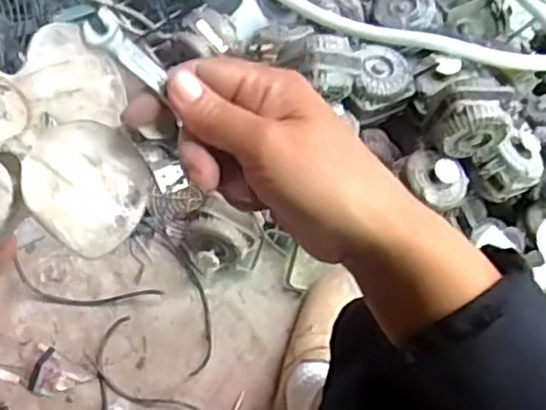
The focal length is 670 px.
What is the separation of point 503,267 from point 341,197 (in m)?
0.086

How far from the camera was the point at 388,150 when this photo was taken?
91.4 cm

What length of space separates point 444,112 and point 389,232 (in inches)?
21.30

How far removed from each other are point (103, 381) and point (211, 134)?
1.872 feet

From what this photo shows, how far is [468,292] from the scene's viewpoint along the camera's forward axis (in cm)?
31.9

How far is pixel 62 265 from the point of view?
0.830m

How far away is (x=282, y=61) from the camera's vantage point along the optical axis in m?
0.818

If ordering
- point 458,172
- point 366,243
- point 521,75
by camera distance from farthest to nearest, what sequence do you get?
point 521,75 → point 458,172 → point 366,243

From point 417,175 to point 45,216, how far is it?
580mm

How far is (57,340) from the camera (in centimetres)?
80.1

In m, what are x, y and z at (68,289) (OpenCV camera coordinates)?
(-0.265, 0.109, 0.832)

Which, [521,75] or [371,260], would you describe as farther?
[521,75]

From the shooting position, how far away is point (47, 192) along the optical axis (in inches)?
12.90

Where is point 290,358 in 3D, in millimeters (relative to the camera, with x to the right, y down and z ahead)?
(19, 190, 828)

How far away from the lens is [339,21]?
0.936 metres

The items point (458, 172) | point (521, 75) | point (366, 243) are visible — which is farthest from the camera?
point (521, 75)

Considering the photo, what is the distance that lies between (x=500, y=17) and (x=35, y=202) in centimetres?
85.1

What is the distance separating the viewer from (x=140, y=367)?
81.8 cm

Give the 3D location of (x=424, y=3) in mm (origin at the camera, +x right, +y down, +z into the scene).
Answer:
(188, -260, 976)

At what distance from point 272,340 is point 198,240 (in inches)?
6.78

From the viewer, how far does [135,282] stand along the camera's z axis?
33.62 inches

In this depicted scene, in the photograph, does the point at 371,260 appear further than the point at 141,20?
No
